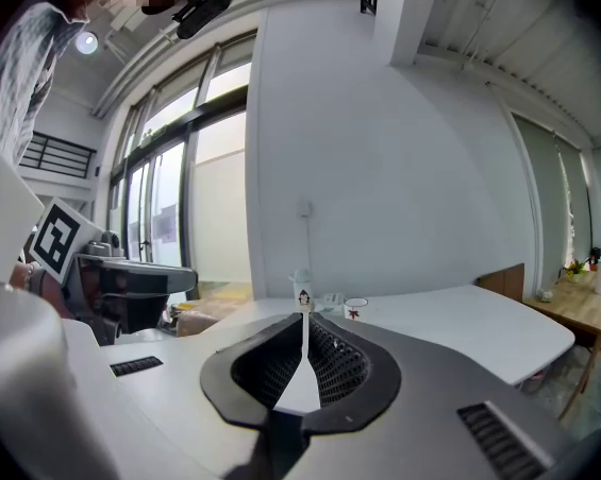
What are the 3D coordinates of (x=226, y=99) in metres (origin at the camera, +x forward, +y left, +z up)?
(1.301, 0.811, 1.515)

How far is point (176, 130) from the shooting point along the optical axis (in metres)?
1.503

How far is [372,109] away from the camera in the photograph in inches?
32.31

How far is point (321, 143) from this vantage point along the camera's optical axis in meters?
0.898

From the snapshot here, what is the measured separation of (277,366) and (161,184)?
2.499 m

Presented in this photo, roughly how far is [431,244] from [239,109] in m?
2.064

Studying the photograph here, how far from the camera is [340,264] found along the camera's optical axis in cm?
88.4

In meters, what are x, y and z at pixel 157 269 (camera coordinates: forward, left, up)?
(0.129, 0.142, -0.030)

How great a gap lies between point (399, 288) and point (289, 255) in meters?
0.664

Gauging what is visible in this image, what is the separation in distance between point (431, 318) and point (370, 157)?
861 millimetres

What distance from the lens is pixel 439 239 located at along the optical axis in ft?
2.484

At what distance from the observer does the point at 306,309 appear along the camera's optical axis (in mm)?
669

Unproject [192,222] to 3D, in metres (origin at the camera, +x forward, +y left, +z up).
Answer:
(1.519, 1.154, 0.182)

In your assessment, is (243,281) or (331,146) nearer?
(331,146)

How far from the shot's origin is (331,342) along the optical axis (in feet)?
0.269

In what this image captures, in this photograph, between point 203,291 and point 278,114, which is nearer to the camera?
point 278,114

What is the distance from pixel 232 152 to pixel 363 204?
1.348 m

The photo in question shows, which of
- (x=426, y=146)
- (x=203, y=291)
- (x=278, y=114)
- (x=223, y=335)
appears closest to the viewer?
(x=223, y=335)

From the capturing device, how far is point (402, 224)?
0.807 metres

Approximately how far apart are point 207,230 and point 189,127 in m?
1.300

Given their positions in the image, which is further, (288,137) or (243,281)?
(243,281)

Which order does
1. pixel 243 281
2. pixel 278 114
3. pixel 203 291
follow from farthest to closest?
pixel 203 291
pixel 243 281
pixel 278 114

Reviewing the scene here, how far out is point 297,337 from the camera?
0.096 metres
